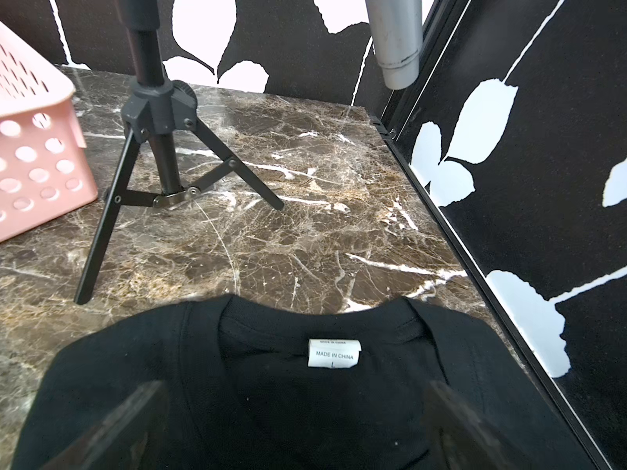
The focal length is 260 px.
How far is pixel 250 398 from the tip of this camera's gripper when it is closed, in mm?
67

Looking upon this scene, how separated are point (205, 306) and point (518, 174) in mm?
338

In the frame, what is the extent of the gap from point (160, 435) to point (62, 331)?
0.355ft

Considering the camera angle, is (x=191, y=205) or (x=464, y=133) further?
(x=464, y=133)

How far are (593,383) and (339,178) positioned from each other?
28.1 centimetres

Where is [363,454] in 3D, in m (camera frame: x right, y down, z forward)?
(0.026, 0.111, 0.143)

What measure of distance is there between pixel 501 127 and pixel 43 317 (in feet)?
1.462

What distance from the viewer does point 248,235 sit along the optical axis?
217mm

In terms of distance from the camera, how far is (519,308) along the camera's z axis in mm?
298

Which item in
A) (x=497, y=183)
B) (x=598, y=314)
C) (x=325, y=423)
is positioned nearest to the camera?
(x=325, y=423)

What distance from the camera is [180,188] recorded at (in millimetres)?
198

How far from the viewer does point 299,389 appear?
0.508 ft

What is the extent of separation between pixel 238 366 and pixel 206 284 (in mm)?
59

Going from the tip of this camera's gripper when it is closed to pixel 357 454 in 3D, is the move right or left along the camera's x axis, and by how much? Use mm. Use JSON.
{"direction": "right", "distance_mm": 31}

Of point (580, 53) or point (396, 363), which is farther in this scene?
point (580, 53)

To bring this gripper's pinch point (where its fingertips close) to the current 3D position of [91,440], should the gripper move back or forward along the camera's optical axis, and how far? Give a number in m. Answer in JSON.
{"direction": "back", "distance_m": 0.034}

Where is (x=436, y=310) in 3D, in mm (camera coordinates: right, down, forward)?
(91, 53, 207)

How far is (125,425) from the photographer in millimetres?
66

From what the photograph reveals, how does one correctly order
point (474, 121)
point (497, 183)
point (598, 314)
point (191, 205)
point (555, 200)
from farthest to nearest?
point (474, 121) > point (497, 183) > point (555, 200) > point (598, 314) > point (191, 205)

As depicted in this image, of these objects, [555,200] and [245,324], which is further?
[555,200]

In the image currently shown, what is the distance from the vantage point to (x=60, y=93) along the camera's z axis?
143mm

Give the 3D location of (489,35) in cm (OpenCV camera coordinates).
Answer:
(20.9, -22.4, 34.3)

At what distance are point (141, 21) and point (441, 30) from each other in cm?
42.2

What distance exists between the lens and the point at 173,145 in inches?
6.66

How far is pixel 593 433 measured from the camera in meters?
0.241

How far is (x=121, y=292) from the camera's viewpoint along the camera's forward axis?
0.162 meters

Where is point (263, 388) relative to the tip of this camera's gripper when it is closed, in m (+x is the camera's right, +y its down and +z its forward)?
(-0.022, 0.031, 0.056)
